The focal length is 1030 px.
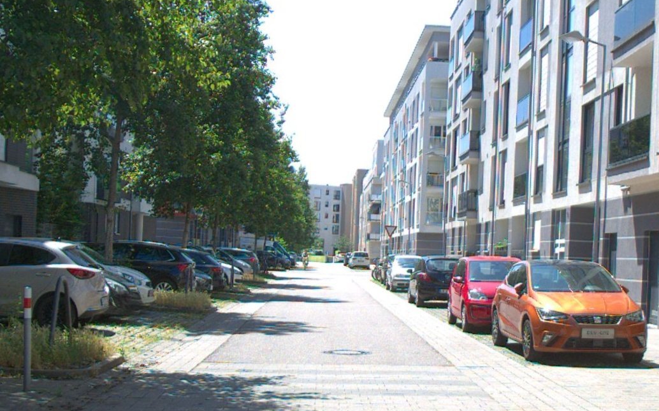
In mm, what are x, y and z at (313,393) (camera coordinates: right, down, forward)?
(-176, 1992, 11348)

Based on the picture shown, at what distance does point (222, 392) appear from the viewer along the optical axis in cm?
1111

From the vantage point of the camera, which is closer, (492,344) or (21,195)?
(492,344)

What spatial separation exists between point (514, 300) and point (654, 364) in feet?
8.02

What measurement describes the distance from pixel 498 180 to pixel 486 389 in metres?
34.0

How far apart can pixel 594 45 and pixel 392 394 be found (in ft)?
63.2

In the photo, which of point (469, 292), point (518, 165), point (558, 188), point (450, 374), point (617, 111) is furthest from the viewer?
point (518, 165)

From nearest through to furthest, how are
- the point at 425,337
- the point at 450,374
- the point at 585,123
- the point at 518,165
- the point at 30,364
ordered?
the point at 30,364 < the point at 450,374 < the point at 425,337 < the point at 585,123 < the point at 518,165

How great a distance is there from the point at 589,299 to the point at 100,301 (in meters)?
8.20

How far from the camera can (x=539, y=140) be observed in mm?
37497

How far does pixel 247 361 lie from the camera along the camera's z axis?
47.9ft

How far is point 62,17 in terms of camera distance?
13.4m

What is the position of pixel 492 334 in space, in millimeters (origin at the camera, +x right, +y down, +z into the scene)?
(3211, 2420, 20112)

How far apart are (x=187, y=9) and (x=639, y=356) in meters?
7.96

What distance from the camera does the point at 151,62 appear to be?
1312 cm

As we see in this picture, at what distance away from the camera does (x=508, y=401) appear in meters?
10.8

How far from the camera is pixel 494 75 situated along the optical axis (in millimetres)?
47601

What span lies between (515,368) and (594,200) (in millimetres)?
16214

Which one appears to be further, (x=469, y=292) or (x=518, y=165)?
(x=518, y=165)

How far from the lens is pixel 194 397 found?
1072cm

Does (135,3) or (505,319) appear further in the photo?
(505,319)

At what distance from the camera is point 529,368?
549 inches

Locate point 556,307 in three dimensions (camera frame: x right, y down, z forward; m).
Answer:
(3.27, 1.41, 14.76)
